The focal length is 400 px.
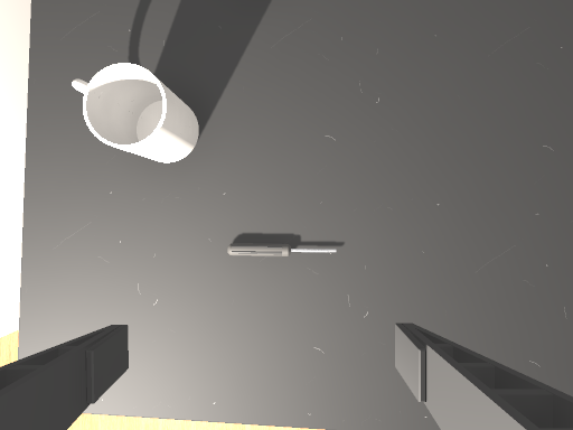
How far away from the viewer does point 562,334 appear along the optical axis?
1.469ft

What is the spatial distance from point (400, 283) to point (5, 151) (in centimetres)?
70.6

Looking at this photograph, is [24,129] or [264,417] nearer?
[264,417]

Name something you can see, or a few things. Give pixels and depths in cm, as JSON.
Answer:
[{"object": "mug", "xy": [137, 113], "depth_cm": 44.4}, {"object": "screwdriver", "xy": [268, 250], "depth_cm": 44.2}]

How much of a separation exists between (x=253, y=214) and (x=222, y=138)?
0.306ft

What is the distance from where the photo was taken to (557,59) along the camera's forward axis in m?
0.44

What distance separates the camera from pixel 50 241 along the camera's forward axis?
0.46 m

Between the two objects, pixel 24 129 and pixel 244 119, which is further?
pixel 24 129

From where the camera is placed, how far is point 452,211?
449 mm

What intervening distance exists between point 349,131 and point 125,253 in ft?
0.95

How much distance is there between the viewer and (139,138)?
0.45 metres

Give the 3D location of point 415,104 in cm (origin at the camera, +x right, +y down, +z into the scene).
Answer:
(14.4, -12.3, 44.8)

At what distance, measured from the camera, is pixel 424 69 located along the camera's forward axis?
447 millimetres

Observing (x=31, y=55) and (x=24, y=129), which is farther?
(x=24, y=129)

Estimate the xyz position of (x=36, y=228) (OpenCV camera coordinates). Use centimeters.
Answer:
(-28.9, 1.6, 46.3)

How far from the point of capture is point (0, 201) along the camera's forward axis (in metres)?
0.71

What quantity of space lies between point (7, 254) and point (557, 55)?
2.933ft

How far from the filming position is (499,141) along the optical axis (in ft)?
1.46
